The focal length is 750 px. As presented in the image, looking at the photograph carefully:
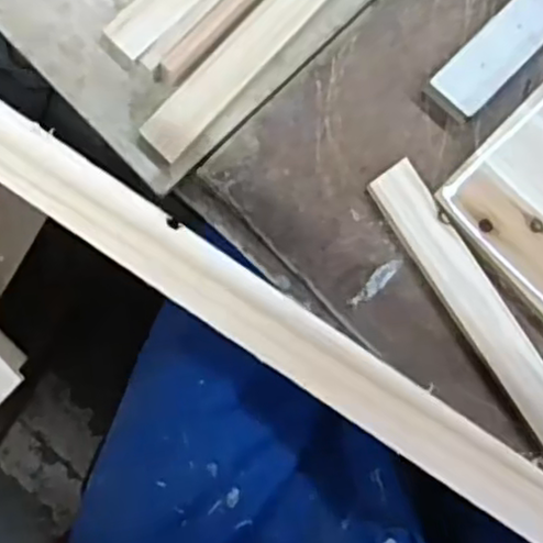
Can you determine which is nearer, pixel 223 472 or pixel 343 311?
pixel 343 311

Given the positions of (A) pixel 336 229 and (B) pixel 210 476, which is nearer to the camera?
(A) pixel 336 229

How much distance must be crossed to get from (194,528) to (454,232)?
26.0 centimetres

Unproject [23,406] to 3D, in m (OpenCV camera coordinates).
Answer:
(-0.348, 0.189, 1.055)

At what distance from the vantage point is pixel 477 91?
1.398 ft

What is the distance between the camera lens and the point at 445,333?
0.429m

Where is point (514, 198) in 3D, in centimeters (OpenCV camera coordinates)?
(13.9, -4.2, 42.9)

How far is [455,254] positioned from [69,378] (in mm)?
779

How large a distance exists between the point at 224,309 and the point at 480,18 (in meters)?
0.258

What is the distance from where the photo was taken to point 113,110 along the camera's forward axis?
1.428 ft

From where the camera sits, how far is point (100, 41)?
436mm

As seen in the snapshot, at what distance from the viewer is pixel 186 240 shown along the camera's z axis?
1.023 ft

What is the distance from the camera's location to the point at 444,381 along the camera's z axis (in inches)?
16.84

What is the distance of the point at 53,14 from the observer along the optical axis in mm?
436

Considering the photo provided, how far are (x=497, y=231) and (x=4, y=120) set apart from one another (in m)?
0.272

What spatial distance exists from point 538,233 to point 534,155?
0.045 m

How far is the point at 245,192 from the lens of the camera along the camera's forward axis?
0.430 m

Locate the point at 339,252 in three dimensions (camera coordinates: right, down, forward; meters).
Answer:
(0.039, -0.011, 0.431)

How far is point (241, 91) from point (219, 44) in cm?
3.0

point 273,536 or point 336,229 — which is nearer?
point 336,229

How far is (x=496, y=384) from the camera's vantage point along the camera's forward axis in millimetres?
425
